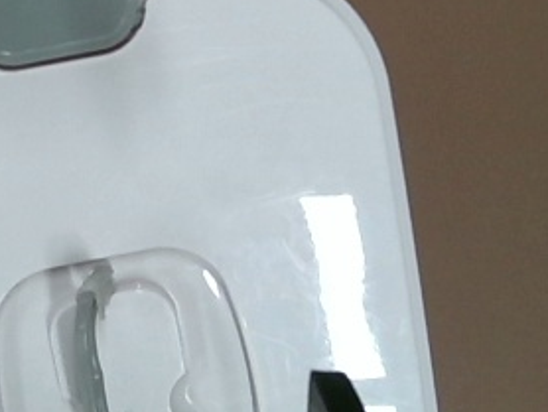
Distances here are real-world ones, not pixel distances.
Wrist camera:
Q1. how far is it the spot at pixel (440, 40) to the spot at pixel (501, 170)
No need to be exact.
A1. 86 mm

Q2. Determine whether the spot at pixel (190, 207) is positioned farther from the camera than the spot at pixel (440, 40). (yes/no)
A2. no

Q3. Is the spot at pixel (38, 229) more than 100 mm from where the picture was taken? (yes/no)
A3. yes

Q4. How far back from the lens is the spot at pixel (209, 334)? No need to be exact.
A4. 299 mm

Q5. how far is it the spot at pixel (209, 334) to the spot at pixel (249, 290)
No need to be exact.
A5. 23 mm

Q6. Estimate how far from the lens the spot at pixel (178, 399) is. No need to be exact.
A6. 302 mm

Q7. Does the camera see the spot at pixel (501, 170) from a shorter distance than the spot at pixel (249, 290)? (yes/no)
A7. no

